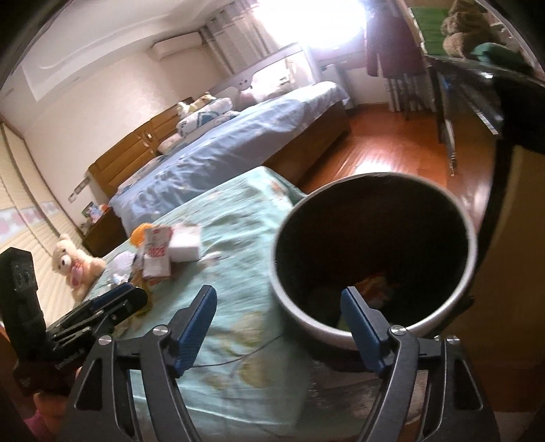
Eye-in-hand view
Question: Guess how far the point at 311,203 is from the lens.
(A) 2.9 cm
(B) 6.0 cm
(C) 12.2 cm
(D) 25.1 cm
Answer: D

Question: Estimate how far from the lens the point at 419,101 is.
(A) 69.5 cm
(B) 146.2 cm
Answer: B

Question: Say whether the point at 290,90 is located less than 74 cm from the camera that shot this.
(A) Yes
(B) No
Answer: B

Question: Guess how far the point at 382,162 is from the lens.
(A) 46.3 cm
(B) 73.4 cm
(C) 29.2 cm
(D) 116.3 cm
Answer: D

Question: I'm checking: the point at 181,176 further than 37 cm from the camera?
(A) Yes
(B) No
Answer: A

